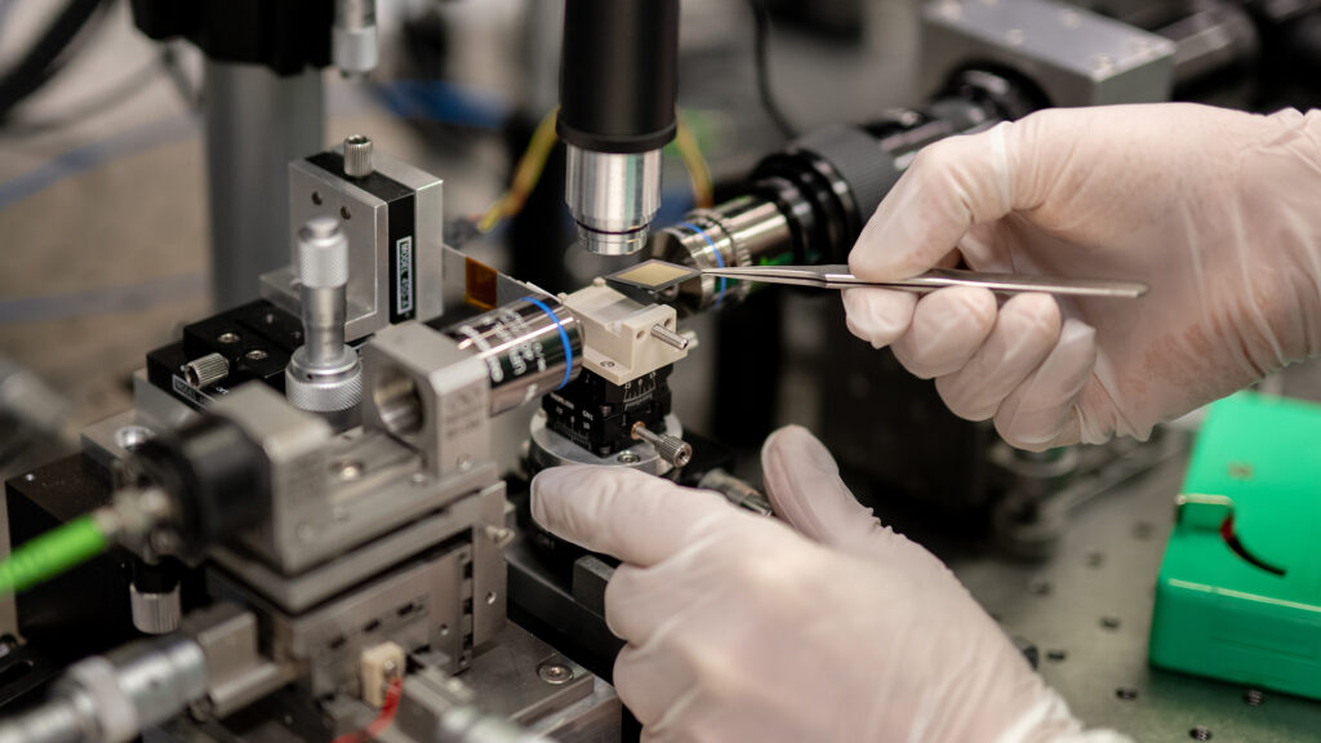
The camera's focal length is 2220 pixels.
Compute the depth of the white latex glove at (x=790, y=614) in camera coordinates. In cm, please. About 56.2 cm.
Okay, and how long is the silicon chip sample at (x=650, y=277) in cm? About 2.6 cm.
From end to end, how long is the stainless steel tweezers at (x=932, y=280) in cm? About 12.7 cm.
